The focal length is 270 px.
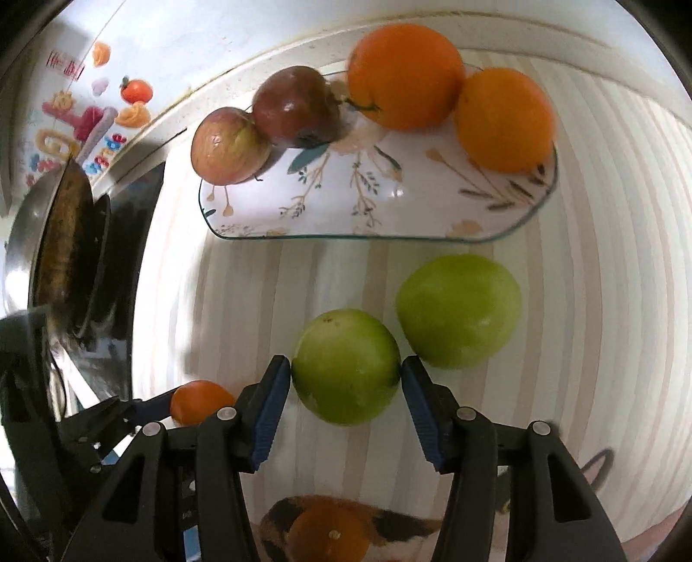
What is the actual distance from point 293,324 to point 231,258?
0.268 feet

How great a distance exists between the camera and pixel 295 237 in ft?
0.521

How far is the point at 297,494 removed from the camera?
0.501 ft

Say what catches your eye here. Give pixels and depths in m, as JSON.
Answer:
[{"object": "plate", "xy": [366, 208], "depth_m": 0.154}, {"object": "green apple", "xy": [346, 365], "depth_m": 0.105}]

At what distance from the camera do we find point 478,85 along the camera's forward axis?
87 mm

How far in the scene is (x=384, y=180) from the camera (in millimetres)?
154

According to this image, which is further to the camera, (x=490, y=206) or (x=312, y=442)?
(x=312, y=442)

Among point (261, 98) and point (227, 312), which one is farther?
point (227, 312)

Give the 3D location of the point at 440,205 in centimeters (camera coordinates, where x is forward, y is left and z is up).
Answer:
(13.8, -5.5, 5.0)

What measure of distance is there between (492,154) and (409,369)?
0.362 feet

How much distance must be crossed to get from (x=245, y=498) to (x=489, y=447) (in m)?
0.211

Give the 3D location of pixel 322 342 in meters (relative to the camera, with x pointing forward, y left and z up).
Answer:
(0.111, 0.009, -0.020)

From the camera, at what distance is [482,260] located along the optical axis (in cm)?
10.8

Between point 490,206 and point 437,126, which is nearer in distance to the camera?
point 490,206

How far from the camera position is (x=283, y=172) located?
18.5cm

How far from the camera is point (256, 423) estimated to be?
0.073m

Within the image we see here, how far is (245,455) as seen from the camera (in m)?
0.063

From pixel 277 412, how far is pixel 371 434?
0.076m
